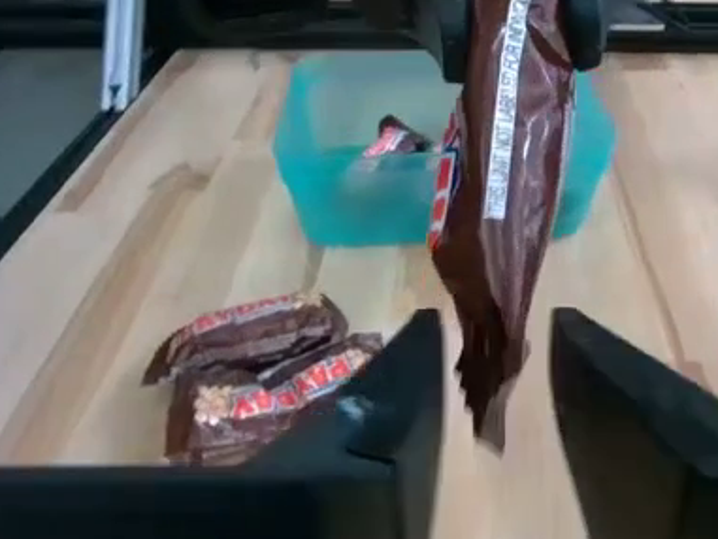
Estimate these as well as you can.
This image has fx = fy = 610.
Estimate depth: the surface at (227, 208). 0.405 m
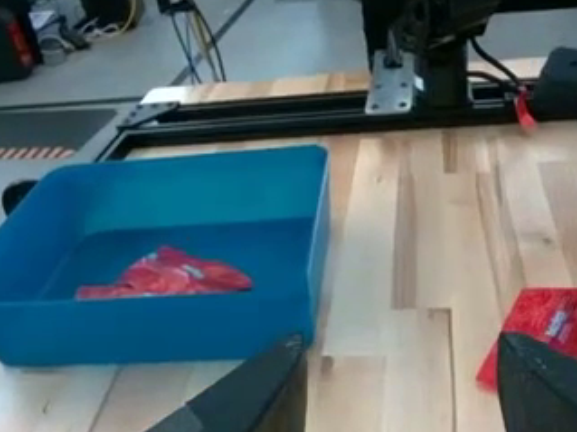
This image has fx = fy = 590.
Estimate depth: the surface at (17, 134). 3.135 m
